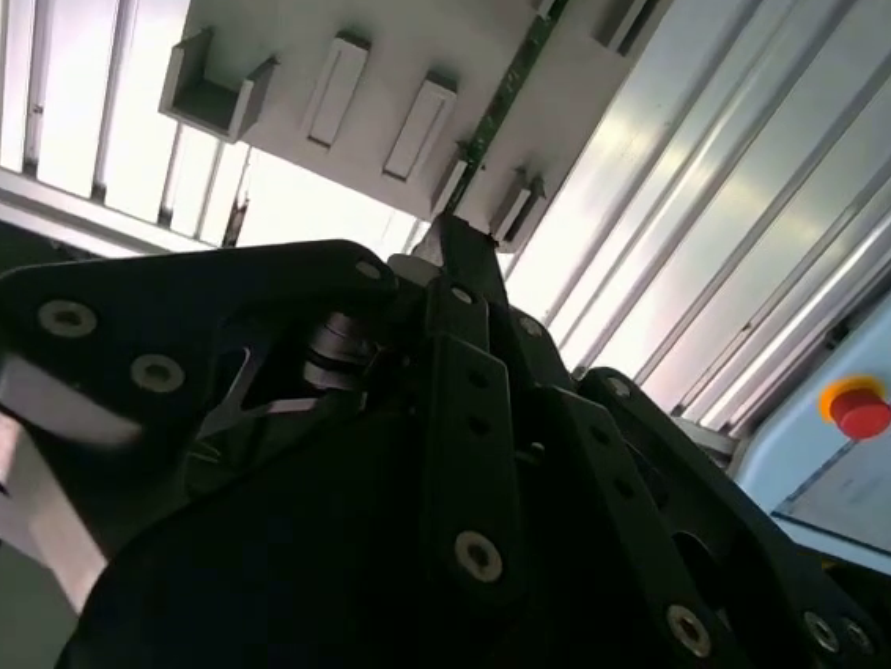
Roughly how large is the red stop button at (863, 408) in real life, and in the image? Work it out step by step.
True span ≈ 2.8 cm
Endpoints: (842, 431), (877, 395)
Apparent span = sqrt((877 - 842)^2 + (431 - 395)^2) = 50 px
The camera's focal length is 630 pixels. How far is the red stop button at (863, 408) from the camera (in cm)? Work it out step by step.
Distance = focal length * true span / apparent span = 630 * 2.8 / 50 = 35.3 cm
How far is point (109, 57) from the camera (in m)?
0.319
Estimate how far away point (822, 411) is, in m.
0.374
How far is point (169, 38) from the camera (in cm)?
31.4
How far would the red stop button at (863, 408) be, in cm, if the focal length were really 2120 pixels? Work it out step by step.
Distance = focal length * true span / apparent span = 2120 * 2.8 / 50 = 118.7 cm
